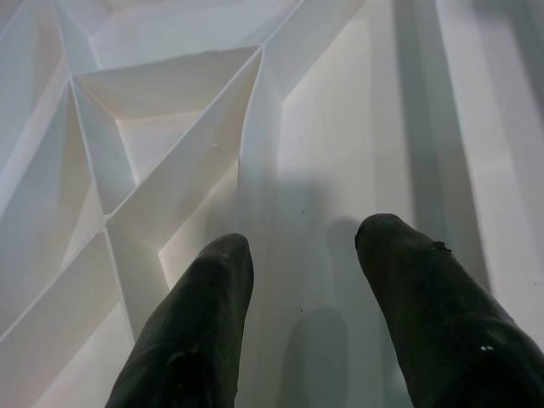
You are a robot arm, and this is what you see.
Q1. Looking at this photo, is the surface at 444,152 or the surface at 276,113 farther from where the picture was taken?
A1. The surface at 276,113.

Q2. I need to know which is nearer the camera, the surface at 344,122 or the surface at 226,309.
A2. The surface at 226,309.

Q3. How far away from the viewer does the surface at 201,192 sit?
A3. 158 millimetres.

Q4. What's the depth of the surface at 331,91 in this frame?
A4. 176 millimetres.

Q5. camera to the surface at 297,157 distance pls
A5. 163 millimetres.

